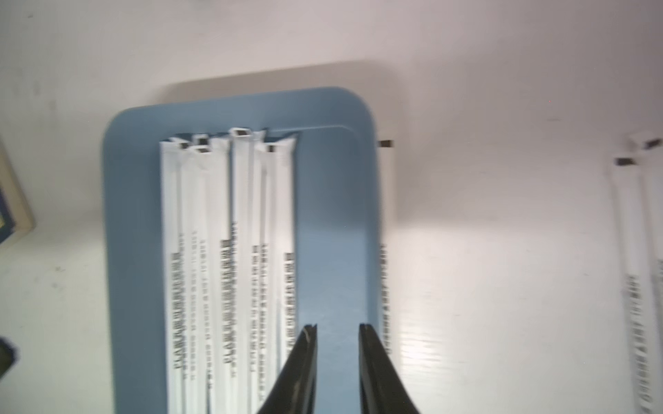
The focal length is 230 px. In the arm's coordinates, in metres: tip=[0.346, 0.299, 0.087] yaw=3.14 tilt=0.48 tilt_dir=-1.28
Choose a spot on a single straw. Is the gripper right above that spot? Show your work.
Single straw: at (385, 286)
Going straight down, the gripper lands at: (347, 280)
Error right in the picture ≈ 0.028 m
Error up in the picture ≈ -0.003 m
Picture right, in the arm's axes = (cos(yaw), sin(yaw)) = (cos(3.14), sin(3.14)) = (-1.000, 0.002)
Picture up, in the arm's axes = (-sin(yaw), cos(yaw)) = (-0.002, -1.000)
Move = error right · picture right + error up · picture up = 0.028 · (-1.000, 0.002) + (-0.003) · (-0.002, -1.000) = (-0.028, 0.003) m
New position = tip + move = (0.346, 0.299) + (-0.028, 0.003) = (0.318, 0.302) m
Length of the move = √((-0.028)² + 0.003²) = 0.028 m
Lined up (within 0.02 m)? 0.028 ≥ 0.02, so no
